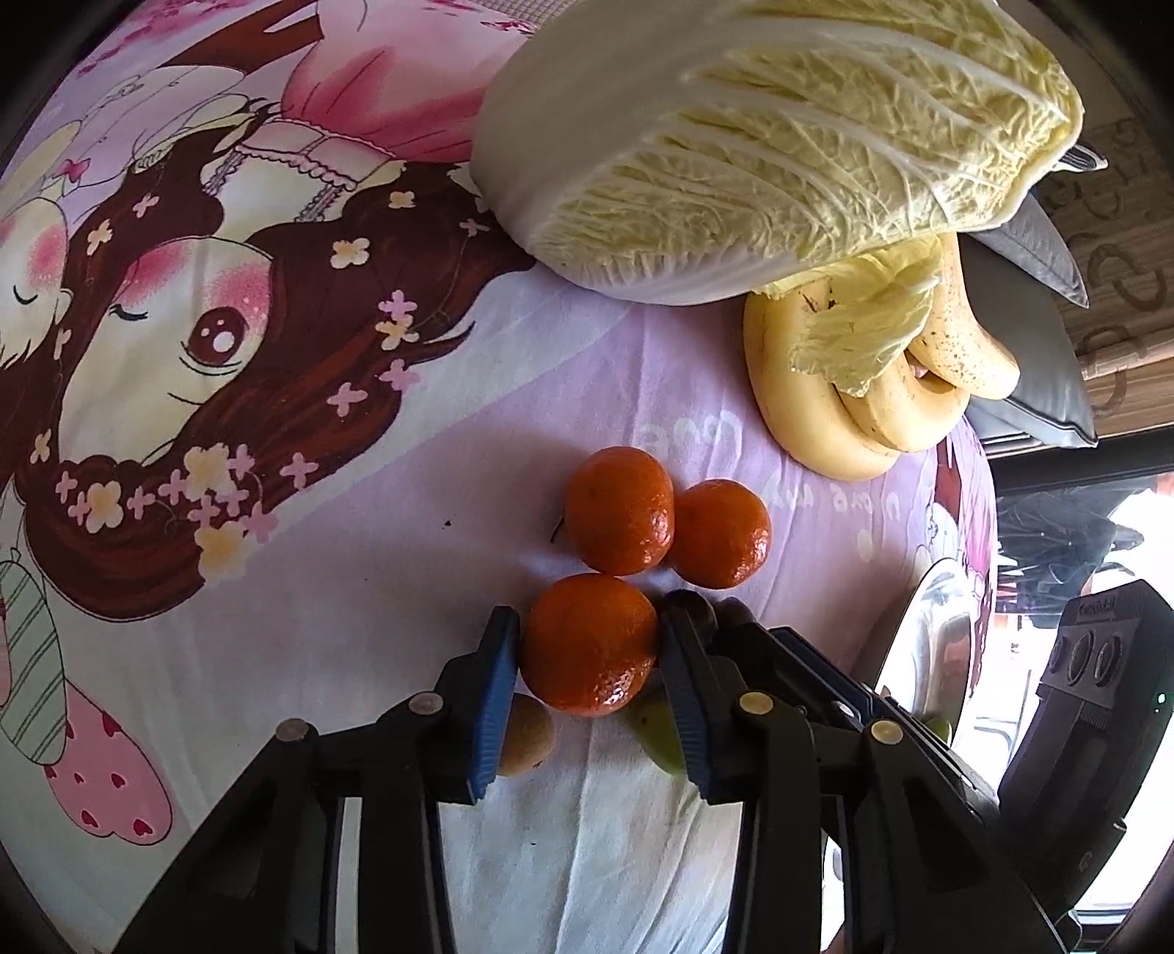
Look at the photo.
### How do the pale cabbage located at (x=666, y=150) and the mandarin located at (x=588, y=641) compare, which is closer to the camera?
the pale cabbage

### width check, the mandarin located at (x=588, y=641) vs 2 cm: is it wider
yep

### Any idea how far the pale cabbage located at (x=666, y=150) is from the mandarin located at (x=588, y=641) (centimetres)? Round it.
12 cm

